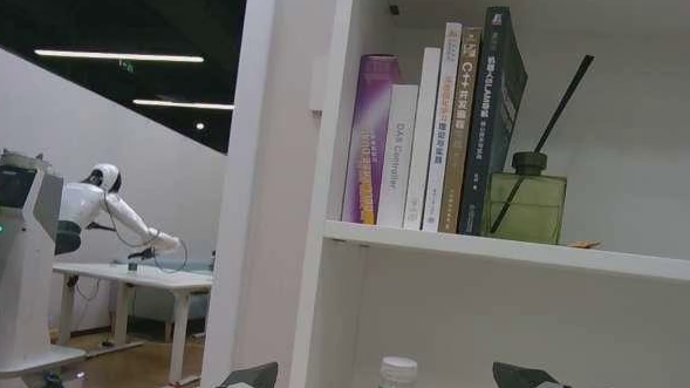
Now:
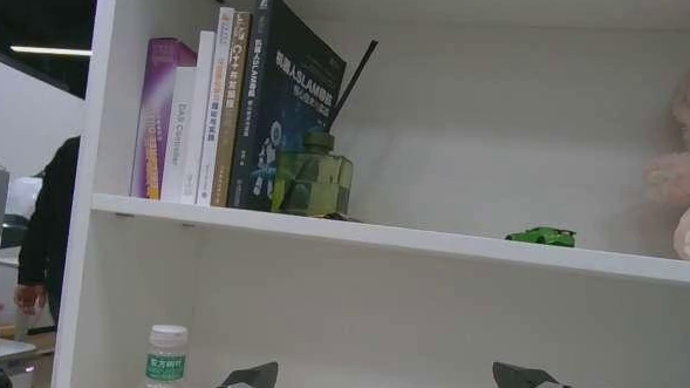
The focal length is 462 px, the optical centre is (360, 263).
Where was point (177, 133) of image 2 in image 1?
[395, 154]
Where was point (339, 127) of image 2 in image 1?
[517, 143]
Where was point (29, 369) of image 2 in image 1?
[80, 375]
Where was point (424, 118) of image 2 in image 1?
[613, 135]
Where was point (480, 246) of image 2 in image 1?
out of view
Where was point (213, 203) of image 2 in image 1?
[442, 229]
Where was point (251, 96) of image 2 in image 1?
[484, 117]
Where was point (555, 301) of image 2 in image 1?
out of view
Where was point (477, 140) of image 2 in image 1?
[672, 157]
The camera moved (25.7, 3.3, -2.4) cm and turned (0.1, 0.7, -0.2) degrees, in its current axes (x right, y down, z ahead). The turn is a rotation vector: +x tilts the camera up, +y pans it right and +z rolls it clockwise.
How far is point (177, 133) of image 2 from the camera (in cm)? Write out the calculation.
Same point in image 1: (395, 154)
Lens distortion: small
Corrected for the turn = (395, 154) rotated by (-0.1, -0.7, 0.2) degrees = (390, 155)
Disparity in x = 390 - 177 = 213 px
Pixels from centre = 390 - 360 = 30 px
Depth = (focal length * move right - pixels from centre * move ahead) / disparity = (462 * 25.7 - 30 * (-2.4)) / 213 = (11873.4 - (-72)) / 213 = 11945.4 / 213 = 56.1 cm
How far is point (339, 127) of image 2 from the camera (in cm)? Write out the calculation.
Same point in image 1: (517, 143)
Lens distortion: small
Corrected for the turn = (517, 143) rotated by (-0.1, -0.7, 0.2) degrees = (511, 145)
Disparity in x = 511 - 339 = 172 px
Pixels from centre = 511 - 360 = 151 px
Depth = (focal length * move right - pixels from centre * move ahead) / disparity = (462 * 25.7 - 151 * (-2.4)) / 172 = (11873.4 - (-362.4)) / 172 = 12235.8 / 172 = 71.1 cm
